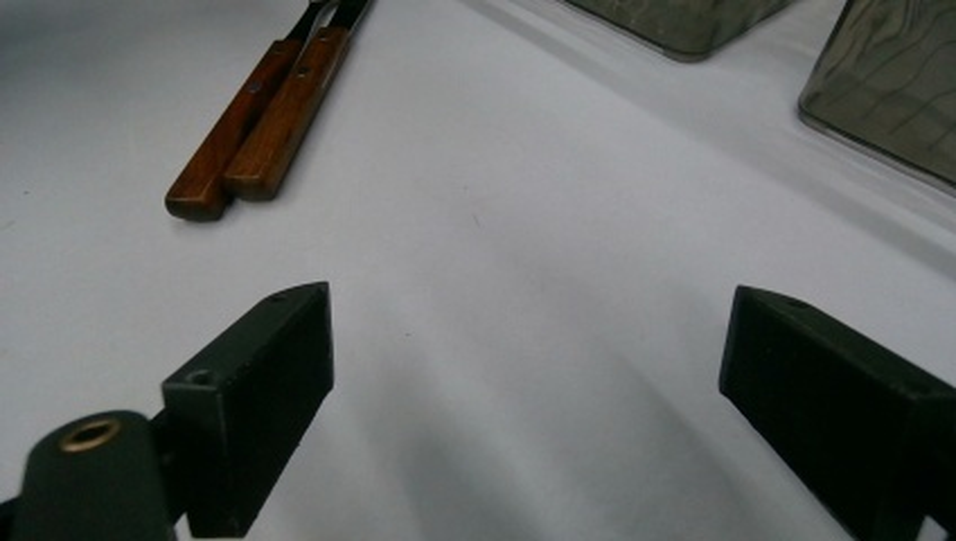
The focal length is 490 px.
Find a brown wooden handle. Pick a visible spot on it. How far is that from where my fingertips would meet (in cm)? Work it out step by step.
Where the fingertips would meet: pixel (516, 299), depth ≈ 11.2 cm
Brown wooden handle: pixel (260, 163), depth ≈ 15.9 cm
Ahead = object depth − fingertip depth = 15.9 − 11.2 = 4.7 cm
Right of the fingertips ≈ -8.0 cm
Down from the fingertips ≈ -4.2 cm
Distance = √(ahead² + right² + down²) = √(4.7² + (-8.0)² + (-4.2)²) = 10.2 cm
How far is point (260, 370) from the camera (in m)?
0.066
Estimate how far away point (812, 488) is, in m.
0.070
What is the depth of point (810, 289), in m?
0.126
